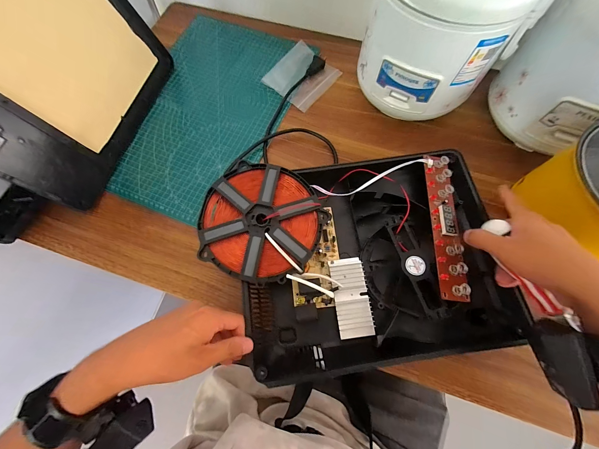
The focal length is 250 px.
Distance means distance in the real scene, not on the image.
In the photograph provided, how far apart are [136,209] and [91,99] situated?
0.601 ft

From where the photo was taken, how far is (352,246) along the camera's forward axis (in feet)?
1.221

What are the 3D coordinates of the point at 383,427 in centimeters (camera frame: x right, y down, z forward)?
(14.0, 33.8, 41.8)

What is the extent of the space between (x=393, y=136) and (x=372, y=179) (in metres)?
0.136

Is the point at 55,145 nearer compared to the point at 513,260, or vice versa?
the point at 513,260

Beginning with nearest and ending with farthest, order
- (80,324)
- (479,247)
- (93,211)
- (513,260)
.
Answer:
(513,260) < (479,247) < (93,211) < (80,324)

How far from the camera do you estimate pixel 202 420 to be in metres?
0.403

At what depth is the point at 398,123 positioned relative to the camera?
18.14 inches

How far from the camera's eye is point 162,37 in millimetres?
544

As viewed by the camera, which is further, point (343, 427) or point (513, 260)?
point (343, 427)

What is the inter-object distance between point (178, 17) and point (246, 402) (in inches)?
32.41

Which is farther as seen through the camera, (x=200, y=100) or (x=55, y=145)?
(x=200, y=100)

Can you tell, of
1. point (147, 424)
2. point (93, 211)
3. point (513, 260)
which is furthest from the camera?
point (93, 211)

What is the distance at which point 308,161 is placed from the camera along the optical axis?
1.459 feet

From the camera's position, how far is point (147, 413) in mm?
232

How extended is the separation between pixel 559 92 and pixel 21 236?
2.670 ft

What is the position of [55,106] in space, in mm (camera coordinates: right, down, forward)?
(-344, -166, 354)

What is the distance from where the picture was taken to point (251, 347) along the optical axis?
11.18 inches

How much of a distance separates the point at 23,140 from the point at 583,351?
2.152 feet

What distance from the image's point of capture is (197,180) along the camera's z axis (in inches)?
16.75

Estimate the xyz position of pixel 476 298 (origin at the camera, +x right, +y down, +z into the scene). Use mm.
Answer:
(235, 98, 334)

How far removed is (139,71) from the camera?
45.7 centimetres

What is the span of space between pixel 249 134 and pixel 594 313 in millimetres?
482
